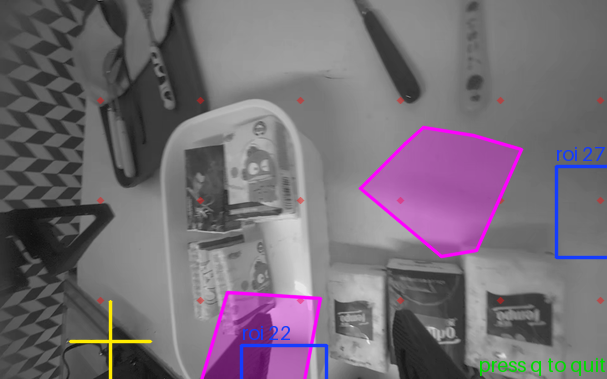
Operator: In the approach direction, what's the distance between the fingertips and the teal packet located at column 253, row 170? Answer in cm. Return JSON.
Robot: {"estimate_cm": 9.8}
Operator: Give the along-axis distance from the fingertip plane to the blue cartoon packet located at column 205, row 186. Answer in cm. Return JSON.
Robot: {"estimate_cm": 11.5}
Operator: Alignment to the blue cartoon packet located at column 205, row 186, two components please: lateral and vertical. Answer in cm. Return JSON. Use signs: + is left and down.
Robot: {"left_cm": 10.4, "down_cm": -0.8}
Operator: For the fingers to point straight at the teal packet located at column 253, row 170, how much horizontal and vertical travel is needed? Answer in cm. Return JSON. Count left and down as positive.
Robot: {"left_cm": 5.2, "down_cm": -2.9}
